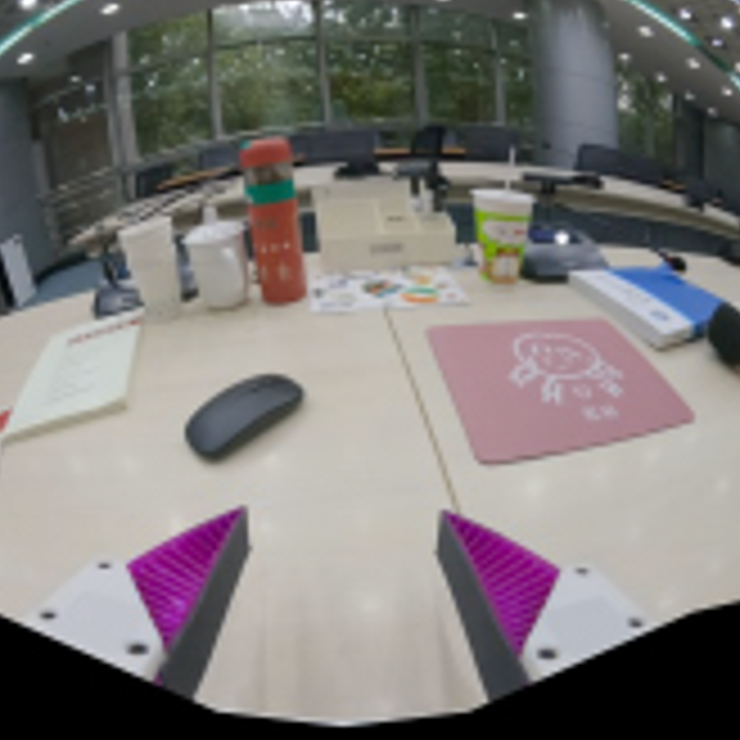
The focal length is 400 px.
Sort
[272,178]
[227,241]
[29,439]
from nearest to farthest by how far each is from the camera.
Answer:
[29,439] < [272,178] < [227,241]

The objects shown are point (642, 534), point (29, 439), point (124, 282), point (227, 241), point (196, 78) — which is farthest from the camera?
point (196, 78)

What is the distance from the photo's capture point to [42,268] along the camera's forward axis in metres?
3.699

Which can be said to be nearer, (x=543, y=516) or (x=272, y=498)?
(x=543, y=516)

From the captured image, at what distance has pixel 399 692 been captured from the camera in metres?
0.149

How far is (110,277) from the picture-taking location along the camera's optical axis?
56.4cm

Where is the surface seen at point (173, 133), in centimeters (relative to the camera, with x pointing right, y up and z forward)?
(-248.1, 308.5, 395.5)

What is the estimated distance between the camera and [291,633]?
18.0 cm

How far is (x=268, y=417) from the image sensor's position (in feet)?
1.045

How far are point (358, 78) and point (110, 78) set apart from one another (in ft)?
10.949

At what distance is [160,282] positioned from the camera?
47.3cm

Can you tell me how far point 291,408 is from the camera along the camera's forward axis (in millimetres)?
336

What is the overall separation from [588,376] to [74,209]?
595.9 cm

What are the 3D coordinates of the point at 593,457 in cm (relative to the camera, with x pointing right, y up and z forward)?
(18.2, -7.0, 27.7)

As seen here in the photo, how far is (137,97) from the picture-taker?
3.492 m

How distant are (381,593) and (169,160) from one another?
5.449 metres

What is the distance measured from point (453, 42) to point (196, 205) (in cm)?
512.0

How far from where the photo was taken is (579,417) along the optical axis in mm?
315

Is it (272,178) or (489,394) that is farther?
(272,178)

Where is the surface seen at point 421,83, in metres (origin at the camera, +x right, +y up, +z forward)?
(0.791, 3.943, 4.359)

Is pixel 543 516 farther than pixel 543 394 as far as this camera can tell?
No

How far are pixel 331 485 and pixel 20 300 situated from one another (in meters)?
4.467

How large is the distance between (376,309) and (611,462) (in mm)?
335
